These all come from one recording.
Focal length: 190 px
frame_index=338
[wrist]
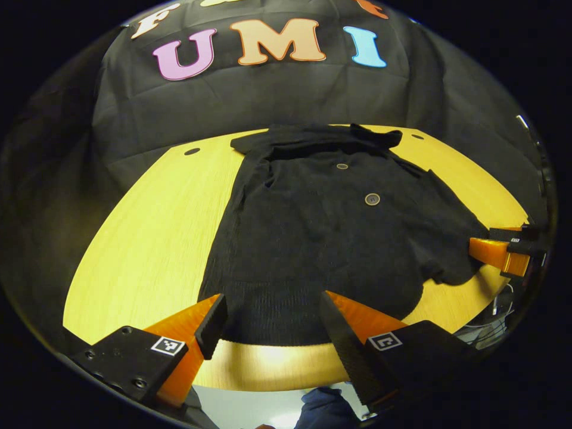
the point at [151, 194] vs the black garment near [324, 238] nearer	the black garment near [324, 238]
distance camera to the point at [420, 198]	23.8 cm
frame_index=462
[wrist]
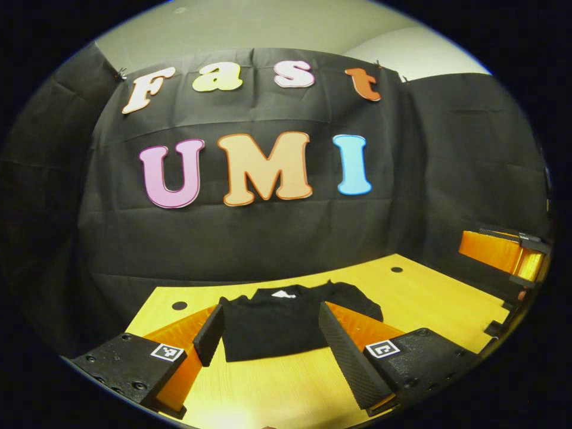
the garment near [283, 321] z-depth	42.6 cm
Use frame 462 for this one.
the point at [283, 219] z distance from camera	72.1 cm
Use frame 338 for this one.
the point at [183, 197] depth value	30.1 cm
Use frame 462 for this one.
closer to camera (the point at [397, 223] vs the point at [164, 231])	the point at [164, 231]
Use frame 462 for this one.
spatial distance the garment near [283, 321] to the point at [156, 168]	78.3 cm
